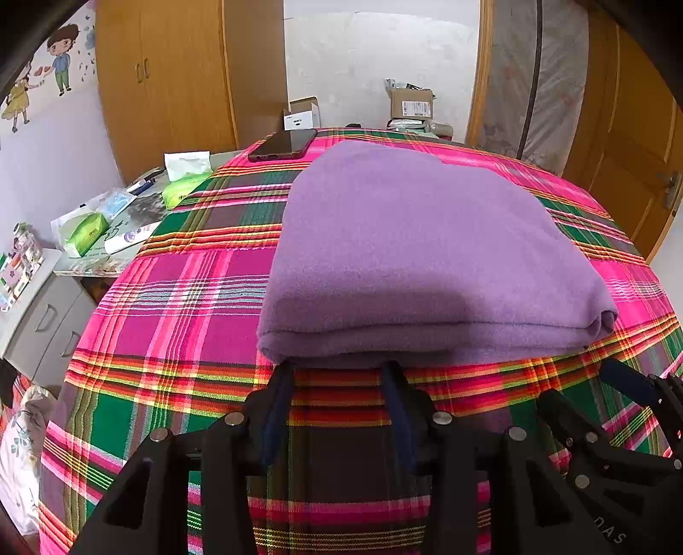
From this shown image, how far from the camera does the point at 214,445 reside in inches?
2.42

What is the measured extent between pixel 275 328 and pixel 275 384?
0.88 inches

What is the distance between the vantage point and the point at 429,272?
0.348 feet

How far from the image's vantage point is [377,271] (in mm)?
105

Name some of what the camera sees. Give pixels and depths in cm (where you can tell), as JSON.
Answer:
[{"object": "plaid bedspread", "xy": [179, 307], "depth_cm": 15.2}, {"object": "low grey cabinet", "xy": [43, 316]}, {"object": "wooden door", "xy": [640, 141]}, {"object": "wooden wardrobe", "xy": [170, 72]}]

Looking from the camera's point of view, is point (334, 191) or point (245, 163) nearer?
point (334, 191)

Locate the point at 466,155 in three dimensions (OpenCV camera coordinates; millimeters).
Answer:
(219, -247, 363)

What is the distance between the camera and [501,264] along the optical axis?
0.119 m

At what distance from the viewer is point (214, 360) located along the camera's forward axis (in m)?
0.129

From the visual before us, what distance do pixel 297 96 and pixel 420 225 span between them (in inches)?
55.84

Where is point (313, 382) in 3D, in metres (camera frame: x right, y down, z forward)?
(-0.013, 0.041, 0.123)

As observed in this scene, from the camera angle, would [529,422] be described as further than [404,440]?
Yes

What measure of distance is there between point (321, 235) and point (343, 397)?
0.253 feet

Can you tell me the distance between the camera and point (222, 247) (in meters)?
0.190

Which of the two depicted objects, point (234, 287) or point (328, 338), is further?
point (234, 287)

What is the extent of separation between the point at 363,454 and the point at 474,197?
0.585 feet

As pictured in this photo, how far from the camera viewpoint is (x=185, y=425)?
10.5 cm

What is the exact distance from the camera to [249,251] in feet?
0.608
